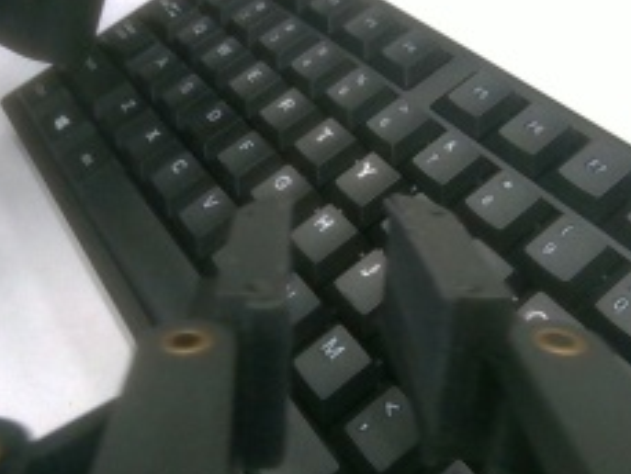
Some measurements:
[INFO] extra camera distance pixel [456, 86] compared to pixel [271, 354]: 10.0 centimetres
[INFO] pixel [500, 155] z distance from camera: 16.0 centimetres
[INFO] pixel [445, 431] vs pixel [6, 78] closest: pixel [445, 431]
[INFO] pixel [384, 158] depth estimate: 16.7 centimetres
